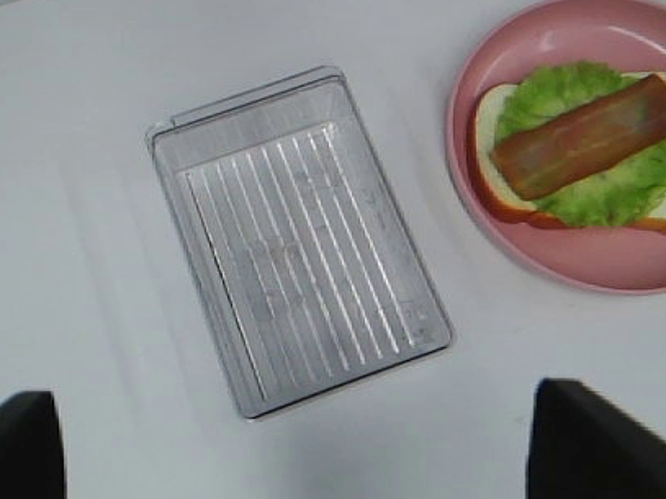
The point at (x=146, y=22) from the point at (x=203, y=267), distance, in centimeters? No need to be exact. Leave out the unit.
19
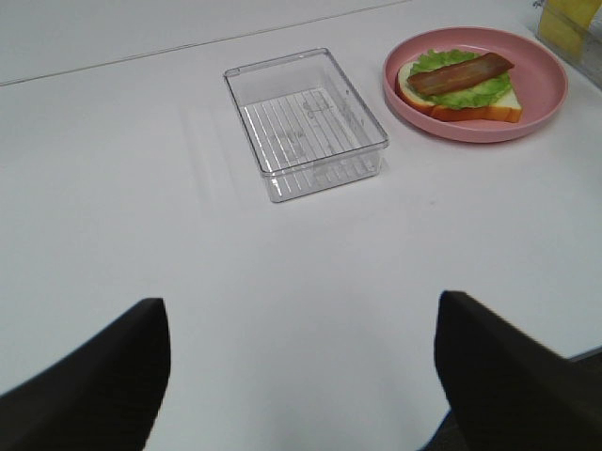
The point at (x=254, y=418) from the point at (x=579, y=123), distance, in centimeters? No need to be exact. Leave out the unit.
47
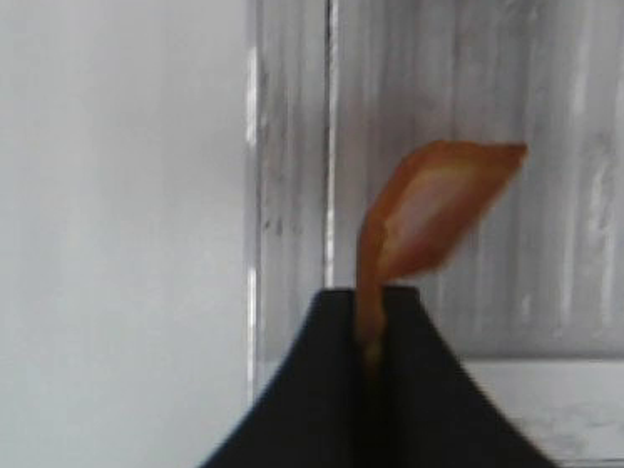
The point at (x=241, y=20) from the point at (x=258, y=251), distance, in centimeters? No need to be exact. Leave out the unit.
6
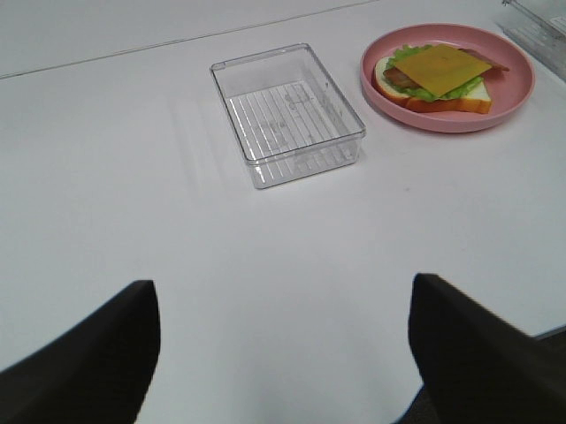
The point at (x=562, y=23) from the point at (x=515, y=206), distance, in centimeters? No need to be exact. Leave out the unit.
31
